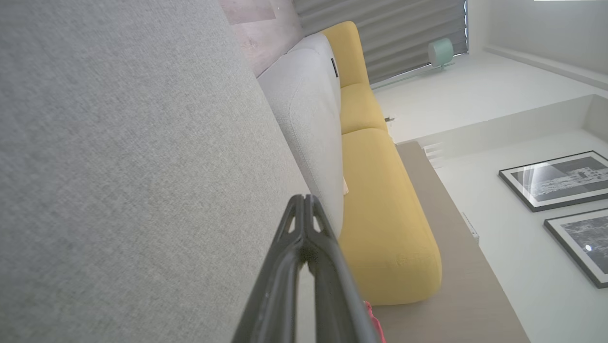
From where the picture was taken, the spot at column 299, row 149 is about 0.66 metres away.
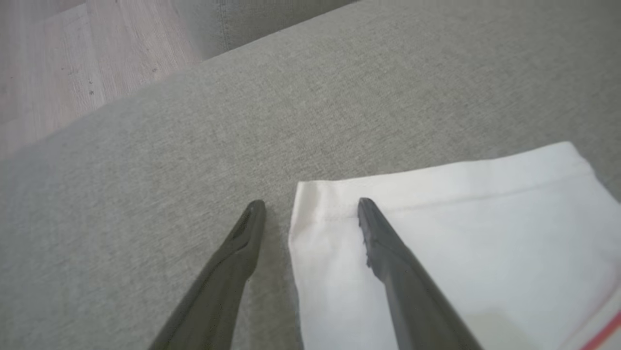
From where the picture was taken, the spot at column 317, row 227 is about 0.10 metres away.
